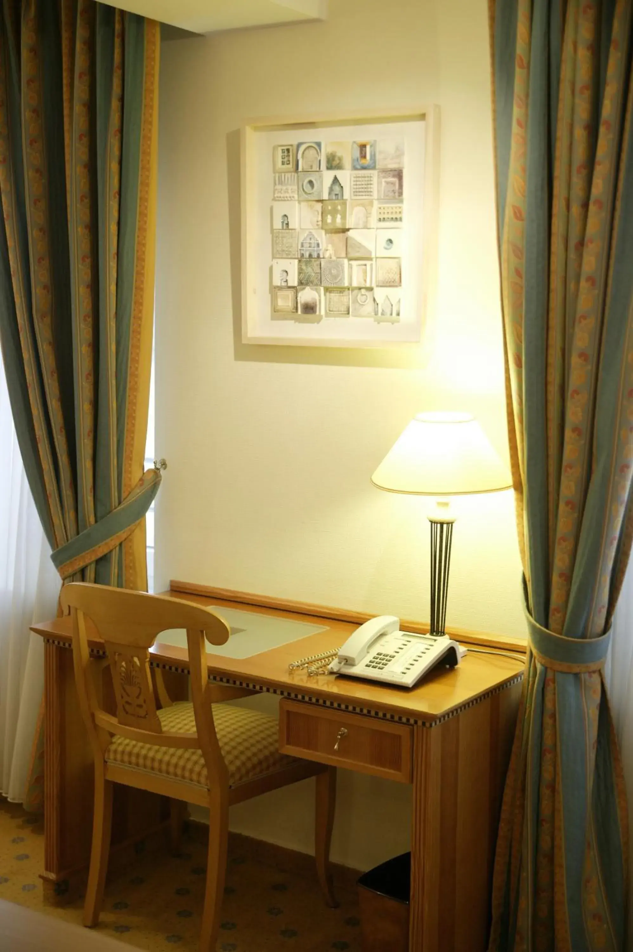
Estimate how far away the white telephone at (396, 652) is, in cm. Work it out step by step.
Opposite edges: (345, 641), (457, 664)
Real size across the view ≈ 25.7 cm
Apparent size = sqrt((457 - 345)^2 + (664 - 641)^2) = 114 px
Focal length ≈ 1090 px
Depth = focal length * real size / apparent size = 1090 * 25.7 / 114 = 245.7 cm
